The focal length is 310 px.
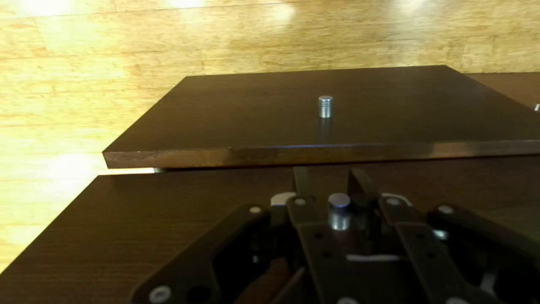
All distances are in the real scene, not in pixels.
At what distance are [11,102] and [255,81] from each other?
1375mm

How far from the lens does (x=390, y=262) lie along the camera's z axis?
0.095 m

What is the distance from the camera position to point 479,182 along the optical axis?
0.649 feet

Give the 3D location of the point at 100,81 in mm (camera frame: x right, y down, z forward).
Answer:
(-669, -282, 1212)

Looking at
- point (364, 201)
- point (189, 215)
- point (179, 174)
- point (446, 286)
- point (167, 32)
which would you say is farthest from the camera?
point (167, 32)

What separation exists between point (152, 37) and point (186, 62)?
14.5cm

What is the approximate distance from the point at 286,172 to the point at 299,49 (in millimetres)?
990

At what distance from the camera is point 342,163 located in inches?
9.06

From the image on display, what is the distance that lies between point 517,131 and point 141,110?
1.270 metres

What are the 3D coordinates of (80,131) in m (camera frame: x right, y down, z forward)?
(-0.818, -0.094, 1.325)

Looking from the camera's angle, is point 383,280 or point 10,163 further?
point 10,163

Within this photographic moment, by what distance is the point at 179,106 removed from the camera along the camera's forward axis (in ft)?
1.040

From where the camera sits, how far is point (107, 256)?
16.3cm

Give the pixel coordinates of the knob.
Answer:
[338, 213]

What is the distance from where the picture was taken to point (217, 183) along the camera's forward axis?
0.710 feet

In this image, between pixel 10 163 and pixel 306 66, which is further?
pixel 10 163

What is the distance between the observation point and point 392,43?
3.626 ft

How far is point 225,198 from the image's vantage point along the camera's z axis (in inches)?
7.93
